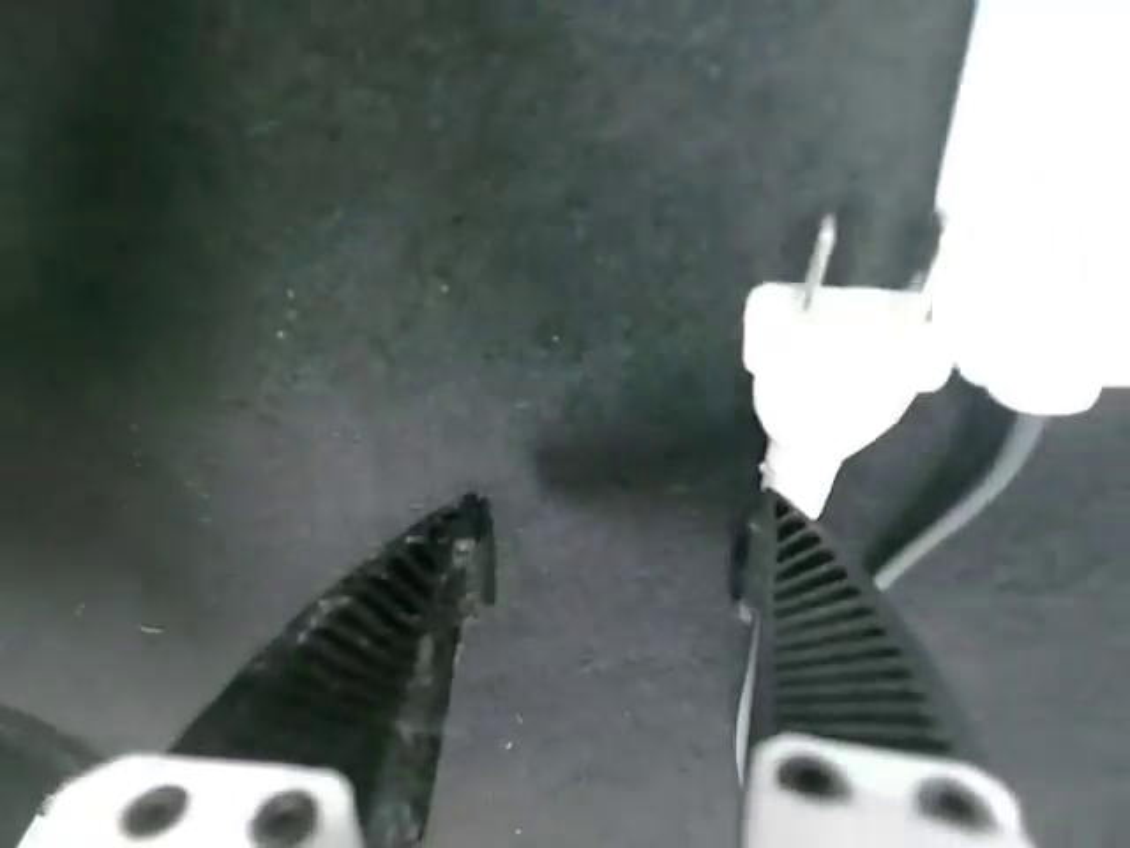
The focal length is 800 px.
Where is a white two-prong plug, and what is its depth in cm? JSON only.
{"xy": [832, 375], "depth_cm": 10.3}
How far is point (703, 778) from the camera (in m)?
0.20
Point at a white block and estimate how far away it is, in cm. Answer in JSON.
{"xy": [1042, 193], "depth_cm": 8.7}
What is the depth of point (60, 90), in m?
0.10
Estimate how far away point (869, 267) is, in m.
0.10
